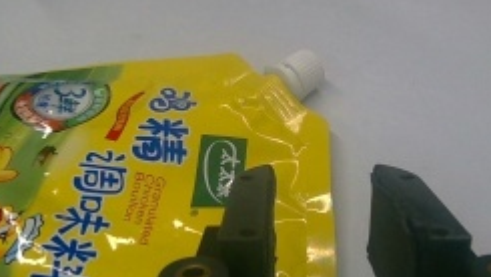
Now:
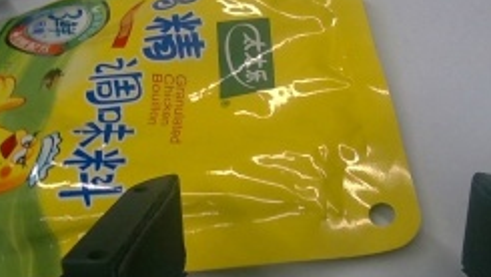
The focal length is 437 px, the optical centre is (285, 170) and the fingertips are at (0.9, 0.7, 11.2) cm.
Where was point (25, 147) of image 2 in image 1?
[8, 223]
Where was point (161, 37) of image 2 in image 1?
[150, 138]
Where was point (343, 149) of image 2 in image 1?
out of view
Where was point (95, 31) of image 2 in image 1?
[93, 114]
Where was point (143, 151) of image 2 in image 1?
[113, 247]
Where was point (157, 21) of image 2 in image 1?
[150, 122]
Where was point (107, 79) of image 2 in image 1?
[95, 168]
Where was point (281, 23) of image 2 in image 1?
[257, 145]
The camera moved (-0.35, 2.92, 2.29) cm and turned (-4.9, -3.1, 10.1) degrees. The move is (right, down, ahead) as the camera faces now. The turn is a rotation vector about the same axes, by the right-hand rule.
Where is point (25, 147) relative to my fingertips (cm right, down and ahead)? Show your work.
In image 1: (8, 223)
Lens distortion: small
Without the rotation = (8, 223) rotated by (4.9, 3.1, -10.1) degrees = (52, 228)
Shift in y = 228 - 147 = 81 px
Pixels from centre = 228 - 170 = 58 px
Depth = (focal length * move down - pixels from centre * move ahead) / shift = (437 * 2.92 - 58 * 2.29) / 81 = (1276.04 - 132.82) / 81 = 1143.22 / 81 = 14.1 cm
Right of the camera = (x - centre x) * depth / focal length = (25 - 285) * 14.1 / 437 = -8.4 cm
Down from the camera = (y - centre y) * depth / focal length = (147 - 170) * 14.1 / 437 = -0.7 cm
From the fingertips = (right, down, depth) - fingertips = (-8.4, -0.7, 14.1) - (0.9, 0.7, 11.2) = (-9.3, -1.4, 2.9) cm
Would closing now pinch that exact spot? no
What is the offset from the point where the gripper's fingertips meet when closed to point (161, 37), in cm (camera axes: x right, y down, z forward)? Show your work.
In image 1: (150, 138)
Lens distortion: small
Without the rotation = (150, 138) rotated by (4.9, 3.1, -10.1) degrees = (168, 123)
Shift in y = 123 - 37 = 86 px
Pixels from centre = 123 - 170 = -47 px
Depth = (focal length * move down - pixels from centre * move ahead) / shift = (437 * 2.92 - (-47) * 2.29) / 86 = (1276.04 - (-107.63)) / 86 = 1383.67 / 86 = 16.1 cm
Right of the camera = (x - centre x) * depth / focal length = (161 - 285) * 16.1 / 437 = -4.6 cm
Down from the camera = (y - centre y) * depth / focal length = (37 - 170) * 16.1 / 437 = -4.9 cm
From the fingertips = (right, down, depth) - fingertips = (-4.6, -4.9, 16.1) - (0.9, 0.7, 11.2) = (-5.5, -5.6, 4.9) cm
Would closing now pinch that exact spot? no
